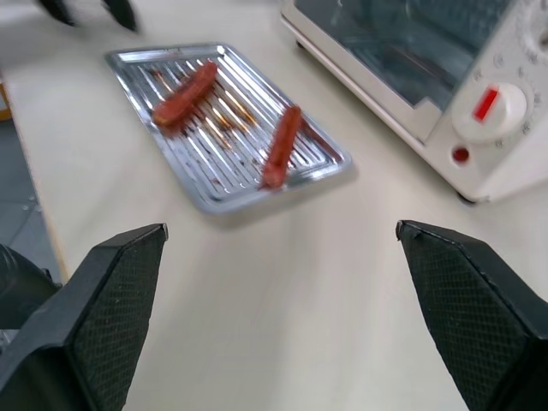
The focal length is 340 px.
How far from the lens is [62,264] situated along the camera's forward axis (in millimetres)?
201

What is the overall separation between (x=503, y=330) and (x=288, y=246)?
0.176 metres

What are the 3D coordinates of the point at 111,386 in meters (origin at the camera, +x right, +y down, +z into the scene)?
(-0.031, 0.036, 0.066)

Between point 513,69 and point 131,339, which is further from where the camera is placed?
point 513,69

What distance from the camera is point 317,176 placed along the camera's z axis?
11.05 inches

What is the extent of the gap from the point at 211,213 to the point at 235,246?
1.27 inches

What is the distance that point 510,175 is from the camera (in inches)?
9.94

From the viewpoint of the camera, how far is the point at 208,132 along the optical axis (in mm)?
298

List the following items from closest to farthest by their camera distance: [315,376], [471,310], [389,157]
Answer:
1. [471,310]
2. [315,376]
3. [389,157]

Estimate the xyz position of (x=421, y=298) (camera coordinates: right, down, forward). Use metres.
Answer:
(0.041, 0.025, 0.091)

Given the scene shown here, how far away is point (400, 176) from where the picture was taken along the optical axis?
0.304 metres

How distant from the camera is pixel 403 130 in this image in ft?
1.014

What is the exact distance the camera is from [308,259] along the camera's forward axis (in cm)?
22.8

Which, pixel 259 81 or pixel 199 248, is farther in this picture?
pixel 259 81

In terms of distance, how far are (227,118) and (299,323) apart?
0.199 metres

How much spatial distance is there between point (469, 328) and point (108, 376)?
2.86 inches

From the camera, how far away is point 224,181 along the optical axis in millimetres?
261

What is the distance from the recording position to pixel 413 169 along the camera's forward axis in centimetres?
31.5

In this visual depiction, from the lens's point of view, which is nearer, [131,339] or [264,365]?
[131,339]

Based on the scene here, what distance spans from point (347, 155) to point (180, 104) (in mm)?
157

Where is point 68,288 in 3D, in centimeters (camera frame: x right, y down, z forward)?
(-3.9, 1.6, 6.4)

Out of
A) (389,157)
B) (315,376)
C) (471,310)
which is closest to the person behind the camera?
(471,310)

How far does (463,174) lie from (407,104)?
0.079 m
